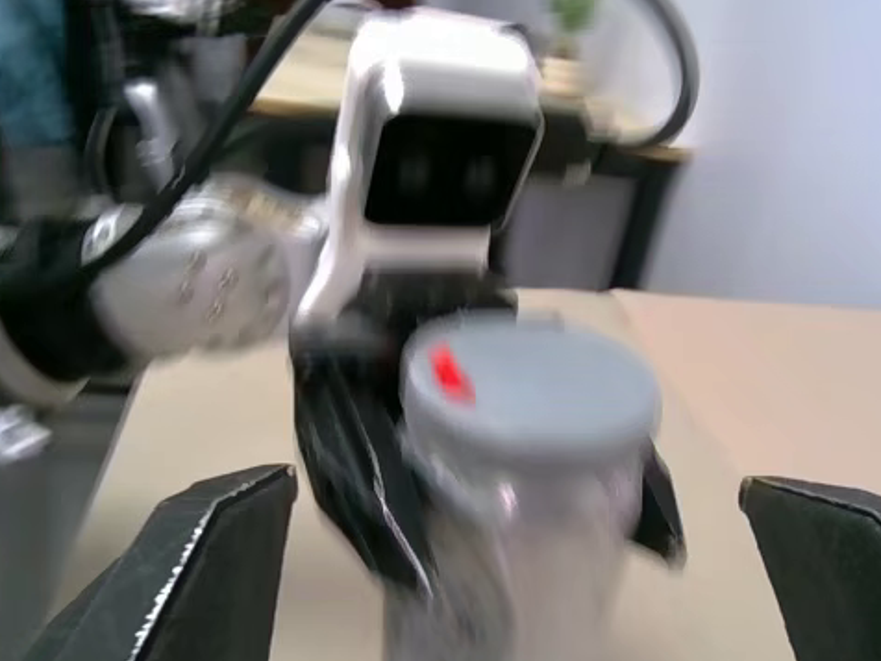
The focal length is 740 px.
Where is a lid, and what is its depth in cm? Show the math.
Pixel: (502, 386)
Opposite edges: (404, 381), (659, 397)
Size in pixels = sqrt((659 - 404)^2 + (397 - 381)^2) = 256 px
Actual size: about 5.1 cm
Distance = focal length * actual size / size in pixels = 740 * 5.1 / 256 = 14.7 cm
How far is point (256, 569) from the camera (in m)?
0.083
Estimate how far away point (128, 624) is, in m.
0.061
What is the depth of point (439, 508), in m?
0.141
